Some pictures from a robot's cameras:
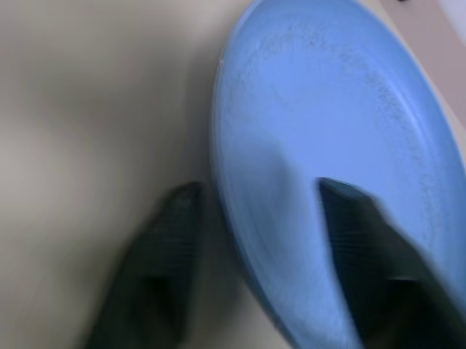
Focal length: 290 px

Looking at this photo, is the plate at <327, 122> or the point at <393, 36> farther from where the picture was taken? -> The more distant is the point at <393, 36>.
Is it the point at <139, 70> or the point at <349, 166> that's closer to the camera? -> The point at <139, 70>, by the look of it.
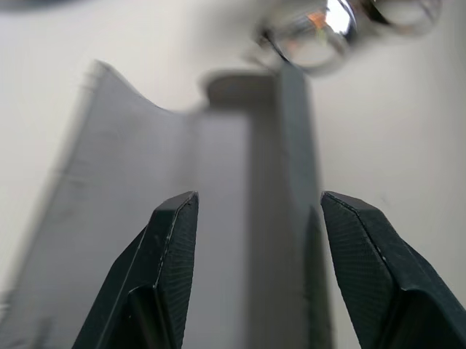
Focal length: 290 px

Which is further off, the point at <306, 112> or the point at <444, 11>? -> The farther one is the point at <444, 11>.
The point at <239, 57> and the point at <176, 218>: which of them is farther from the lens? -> the point at <239, 57>
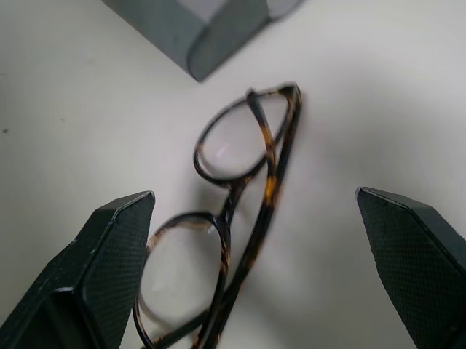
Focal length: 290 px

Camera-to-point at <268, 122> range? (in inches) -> Roughly 6 inches.
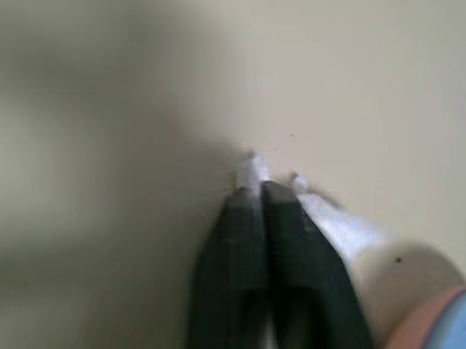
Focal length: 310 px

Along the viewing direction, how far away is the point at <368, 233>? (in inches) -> Depth: 5 inches.
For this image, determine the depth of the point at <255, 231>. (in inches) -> Around 3 inches.
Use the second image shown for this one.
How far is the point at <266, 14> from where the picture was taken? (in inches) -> It's 8 inches away.
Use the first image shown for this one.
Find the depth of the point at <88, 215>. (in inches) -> The point at <88, 215> sits about 3 inches away.
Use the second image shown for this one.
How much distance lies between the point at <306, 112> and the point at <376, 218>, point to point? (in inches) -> Around 4 inches.
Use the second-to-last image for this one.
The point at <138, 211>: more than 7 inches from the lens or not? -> no
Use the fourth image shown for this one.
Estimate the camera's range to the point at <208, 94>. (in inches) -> Close to 4 inches.
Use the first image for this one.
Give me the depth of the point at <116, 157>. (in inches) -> The camera is 4 inches from the point at <116, 157>.
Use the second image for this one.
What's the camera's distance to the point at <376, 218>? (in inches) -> It's about 3 inches away.
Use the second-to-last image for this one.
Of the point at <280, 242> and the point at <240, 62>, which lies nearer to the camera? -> The point at <280, 242> is the nearer one.
